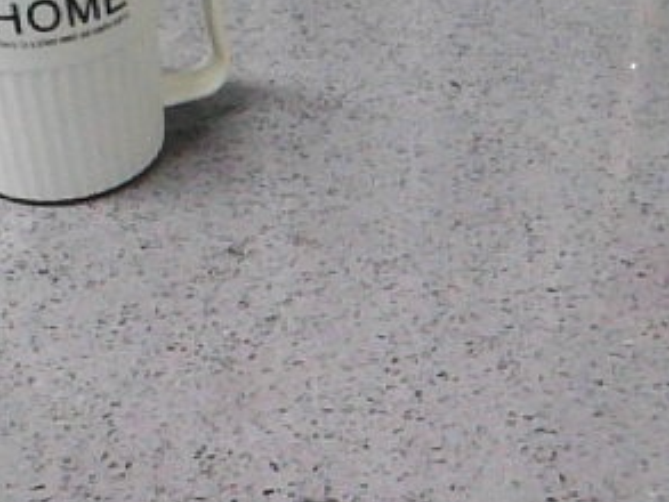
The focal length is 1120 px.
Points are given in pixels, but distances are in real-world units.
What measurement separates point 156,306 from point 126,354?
0.073 ft

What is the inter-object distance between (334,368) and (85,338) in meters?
0.077

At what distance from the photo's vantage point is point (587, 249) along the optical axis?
1.239 feet

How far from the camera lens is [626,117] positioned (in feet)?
1.443

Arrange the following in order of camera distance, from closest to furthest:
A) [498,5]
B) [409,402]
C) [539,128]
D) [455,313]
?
[409,402] < [455,313] < [539,128] < [498,5]

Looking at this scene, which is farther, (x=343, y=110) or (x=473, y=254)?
(x=343, y=110)

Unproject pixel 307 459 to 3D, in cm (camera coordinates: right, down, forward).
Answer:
(-0.8, 5.7, 30.6)

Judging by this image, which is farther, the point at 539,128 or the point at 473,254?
the point at 539,128

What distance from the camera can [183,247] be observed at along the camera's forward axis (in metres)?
0.375

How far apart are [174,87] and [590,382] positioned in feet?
0.623

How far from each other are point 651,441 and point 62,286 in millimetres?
185

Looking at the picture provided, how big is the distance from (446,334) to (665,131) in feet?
0.469

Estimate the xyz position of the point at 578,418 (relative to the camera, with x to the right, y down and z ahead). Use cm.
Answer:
(6.9, 4.7, 32.0)

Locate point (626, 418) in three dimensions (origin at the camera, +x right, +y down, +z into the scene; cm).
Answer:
(8.2, 4.7, 32.0)

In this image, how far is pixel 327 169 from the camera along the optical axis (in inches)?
16.16

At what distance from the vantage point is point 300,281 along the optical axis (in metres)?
0.363

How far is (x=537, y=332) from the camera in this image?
1.139ft

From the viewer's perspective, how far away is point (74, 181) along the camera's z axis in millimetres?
385

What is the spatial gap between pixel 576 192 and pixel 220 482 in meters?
0.175

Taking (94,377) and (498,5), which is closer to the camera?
(94,377)

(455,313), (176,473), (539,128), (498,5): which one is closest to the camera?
(176,473)

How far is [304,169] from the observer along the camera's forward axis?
410 millimetres

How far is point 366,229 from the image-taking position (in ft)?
1.260
